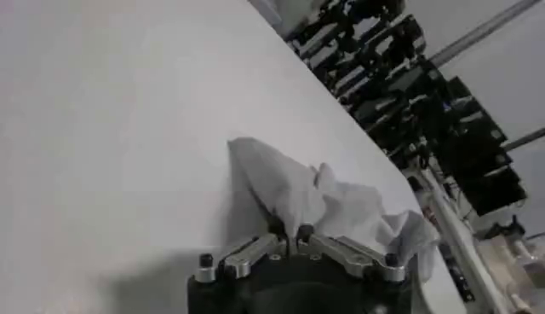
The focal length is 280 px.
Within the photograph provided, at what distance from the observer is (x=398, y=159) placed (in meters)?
1.530

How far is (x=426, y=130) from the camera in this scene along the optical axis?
155.0 cm

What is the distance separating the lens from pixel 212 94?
0.265 meters

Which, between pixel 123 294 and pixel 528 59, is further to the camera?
pixel 528 59

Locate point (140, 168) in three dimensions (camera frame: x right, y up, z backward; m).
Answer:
(-0.079, -0.005, -0.166)

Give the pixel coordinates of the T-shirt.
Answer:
(315,200)

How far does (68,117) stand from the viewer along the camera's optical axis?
0.148m

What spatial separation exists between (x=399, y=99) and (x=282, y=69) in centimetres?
111.3

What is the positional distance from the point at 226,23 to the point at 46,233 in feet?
1.116

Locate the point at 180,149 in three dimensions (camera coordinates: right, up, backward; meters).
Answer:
(-0.066, 0.008, -0.198)

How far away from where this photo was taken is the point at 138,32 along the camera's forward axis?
22.6cm

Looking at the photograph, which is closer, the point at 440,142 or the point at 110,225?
the point at 110,225

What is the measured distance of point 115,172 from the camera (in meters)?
0.153

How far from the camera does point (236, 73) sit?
1.069 ft

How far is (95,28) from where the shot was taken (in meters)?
0.194

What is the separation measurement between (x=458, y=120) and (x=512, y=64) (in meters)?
0.821

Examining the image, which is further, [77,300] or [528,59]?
[528,59]

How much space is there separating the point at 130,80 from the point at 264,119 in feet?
0.513
